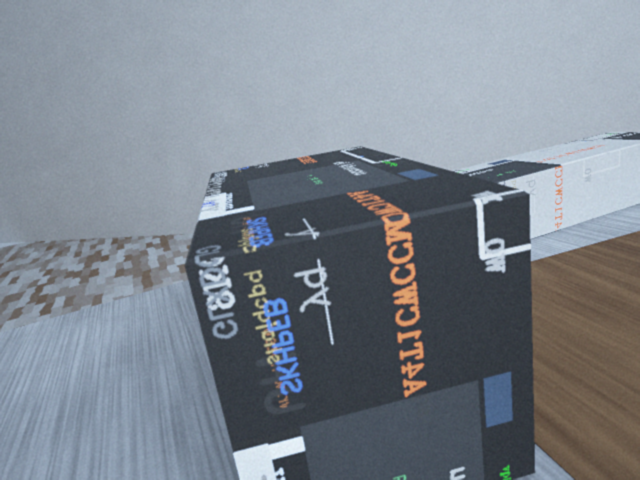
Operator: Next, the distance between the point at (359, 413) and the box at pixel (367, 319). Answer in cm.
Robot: 2.2 cm
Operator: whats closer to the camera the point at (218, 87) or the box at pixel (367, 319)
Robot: the box at pixel (367, 319)
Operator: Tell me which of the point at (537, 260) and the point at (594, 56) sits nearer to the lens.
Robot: the point at (537, 260)
